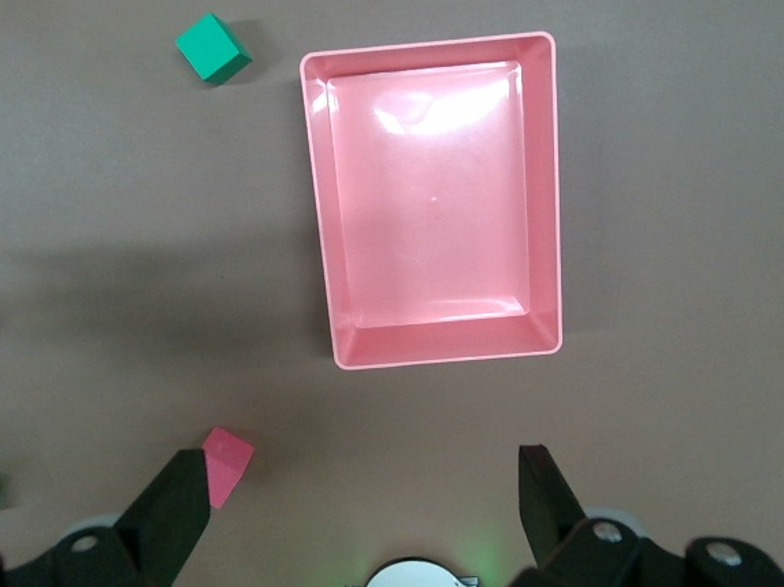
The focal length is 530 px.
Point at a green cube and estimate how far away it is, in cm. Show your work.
Location: (211, 47)
Opposite edges: (192, 66), (233, 34)
Apparent span = √((233 - 192)² + (66 - 34)²) = 52 px
Real span ≈ 5.4 cm
Depth = focal length · real span / apparent span = 530 · 5.4 / 52 = 55.0 cm
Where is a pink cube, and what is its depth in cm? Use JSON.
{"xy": [229, 453], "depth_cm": 65.9}
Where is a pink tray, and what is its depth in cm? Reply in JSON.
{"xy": [433, 136], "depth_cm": 60.3}
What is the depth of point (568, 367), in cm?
66.3
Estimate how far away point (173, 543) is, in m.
0.126
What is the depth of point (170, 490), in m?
0.125
